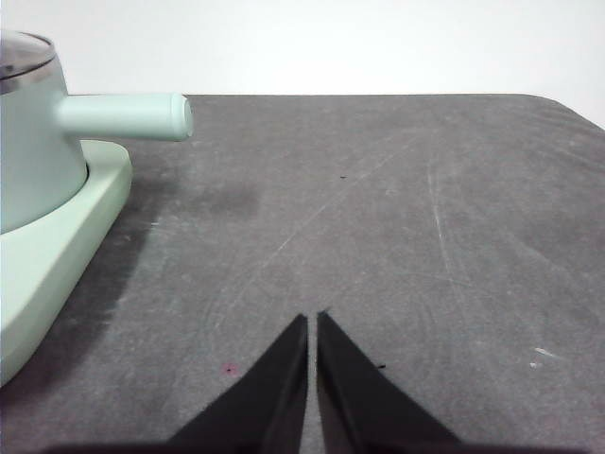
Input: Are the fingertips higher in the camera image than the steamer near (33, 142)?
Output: no
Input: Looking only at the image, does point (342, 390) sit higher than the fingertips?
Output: no
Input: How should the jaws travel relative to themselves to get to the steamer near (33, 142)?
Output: left by 17.0 cm, up by 2.5 cm, forward by 15.9 cm
